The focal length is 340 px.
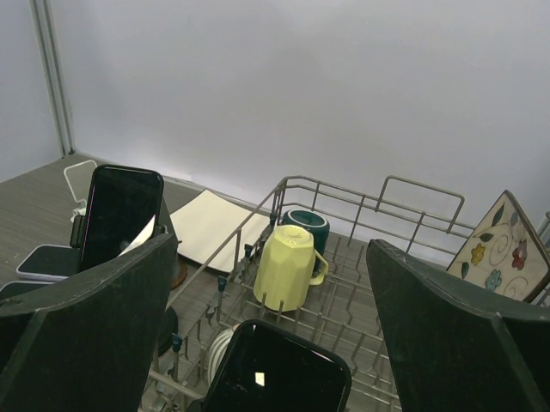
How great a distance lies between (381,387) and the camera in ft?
1.47

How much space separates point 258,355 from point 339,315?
0.38m

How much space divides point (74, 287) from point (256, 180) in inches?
29.67

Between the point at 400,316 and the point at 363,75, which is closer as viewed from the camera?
the point at 400,316

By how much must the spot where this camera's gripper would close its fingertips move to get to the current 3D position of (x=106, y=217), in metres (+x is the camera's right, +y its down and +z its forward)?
(-0.182, -0.005, 0.214)

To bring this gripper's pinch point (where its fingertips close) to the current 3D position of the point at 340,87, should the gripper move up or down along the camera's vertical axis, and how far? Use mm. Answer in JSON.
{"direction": "up", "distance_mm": 254}

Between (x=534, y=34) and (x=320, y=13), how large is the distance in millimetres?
351

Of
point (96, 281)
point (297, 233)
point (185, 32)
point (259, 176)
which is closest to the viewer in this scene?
point (96, 281)

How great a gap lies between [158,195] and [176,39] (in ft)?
1.66

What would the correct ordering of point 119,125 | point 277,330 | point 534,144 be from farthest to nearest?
point 119,125
point 534,144
point 277,330

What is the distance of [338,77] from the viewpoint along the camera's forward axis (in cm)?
65.9

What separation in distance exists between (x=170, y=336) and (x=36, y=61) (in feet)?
2.56

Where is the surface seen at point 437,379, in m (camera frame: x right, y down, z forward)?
(0.041, 0.044, 0.084)

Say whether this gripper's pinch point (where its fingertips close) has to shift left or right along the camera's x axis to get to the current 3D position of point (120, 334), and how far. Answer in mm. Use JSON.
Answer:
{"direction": "left", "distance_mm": 43}

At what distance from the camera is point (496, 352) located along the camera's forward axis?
6.1 cm

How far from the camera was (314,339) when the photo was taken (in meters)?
0.49

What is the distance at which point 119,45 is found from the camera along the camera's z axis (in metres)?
0.78

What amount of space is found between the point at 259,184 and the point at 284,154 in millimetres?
106

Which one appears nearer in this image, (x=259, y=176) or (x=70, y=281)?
(x=70, y=281)

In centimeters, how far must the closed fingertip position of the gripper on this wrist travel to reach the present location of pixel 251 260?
49.9

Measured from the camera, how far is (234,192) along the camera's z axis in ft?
2.87

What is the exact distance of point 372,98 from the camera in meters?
0.66

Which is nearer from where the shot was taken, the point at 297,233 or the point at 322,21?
the point at 297,233

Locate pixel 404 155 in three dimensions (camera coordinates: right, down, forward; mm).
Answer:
(264, -103, 691)

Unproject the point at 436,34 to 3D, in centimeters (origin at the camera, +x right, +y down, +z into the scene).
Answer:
(27.7, -29.5, 57.4)

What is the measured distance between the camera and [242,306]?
21.30 inches

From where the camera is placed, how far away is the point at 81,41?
2.651ft
